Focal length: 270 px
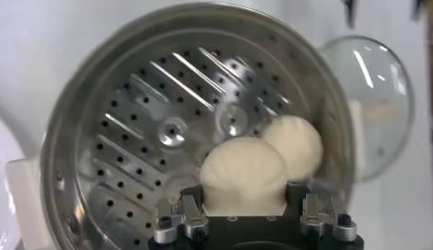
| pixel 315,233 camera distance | 141 mm. |
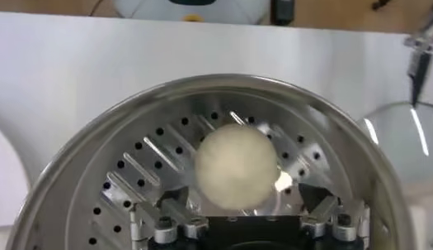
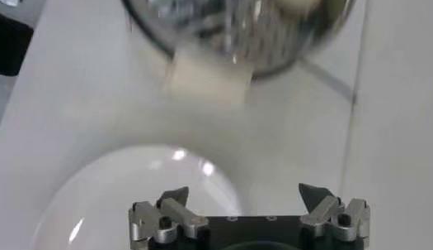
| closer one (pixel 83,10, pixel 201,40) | Pixel 201,40. |
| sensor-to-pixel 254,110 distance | 507 mm. |
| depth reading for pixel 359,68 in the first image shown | 525 mm. |
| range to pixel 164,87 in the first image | 305 mm. |
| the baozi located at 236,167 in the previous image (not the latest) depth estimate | 212 mm. |
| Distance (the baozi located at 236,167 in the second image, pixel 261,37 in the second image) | 269 mm. |
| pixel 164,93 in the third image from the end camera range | 305 mm. |
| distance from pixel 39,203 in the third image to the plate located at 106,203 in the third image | 91 mm. |
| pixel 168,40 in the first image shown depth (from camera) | 301 mm. |
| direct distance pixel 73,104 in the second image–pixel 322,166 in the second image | 337 mm. |
